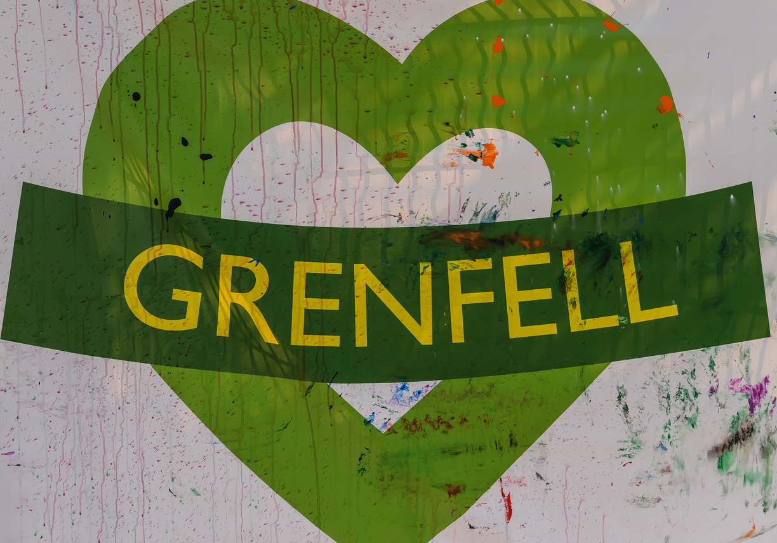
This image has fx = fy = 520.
Does the word grenfell lie beyond 100 cm of the camera?
Answer:
no
What's the 3D distance the yellow painted letter located at <242, 296> to the word grenfell located at <384, 296>? In centimeters, please. A rough figure will do. Leave out the unit.
Answer:
18
How far does the camera sit from the yellow painted letter located at <242, 296>? In centimeters, please. A rough figure will do. Leave out the unit.
Answer:
67
Please determine how far apart point <180, 373> and point <283, 7> are. In centimeters, please. A rough figure will do. Leave out the unit.
Answer:
49
Camera distance of point <666, 30>? In centimeters, please. A rough figure will do. Leave out the unit.
Answer:
68
